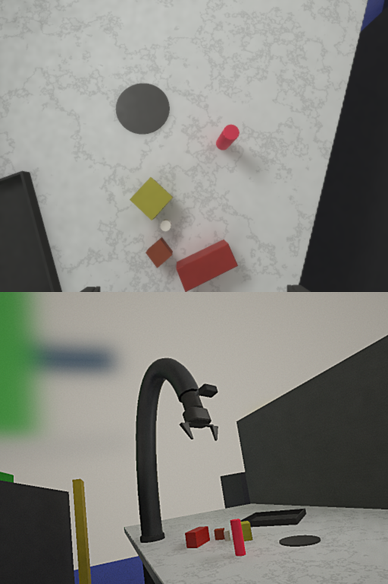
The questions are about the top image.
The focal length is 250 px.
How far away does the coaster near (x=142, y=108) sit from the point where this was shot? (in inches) about 17.8 in
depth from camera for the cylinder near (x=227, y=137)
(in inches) about 14.6 in
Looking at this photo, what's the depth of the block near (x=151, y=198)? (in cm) about 37.9 cm
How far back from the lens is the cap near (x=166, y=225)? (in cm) about 38.9 cm
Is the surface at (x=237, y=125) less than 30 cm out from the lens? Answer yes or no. no
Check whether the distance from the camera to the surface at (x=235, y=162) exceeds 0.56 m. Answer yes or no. no
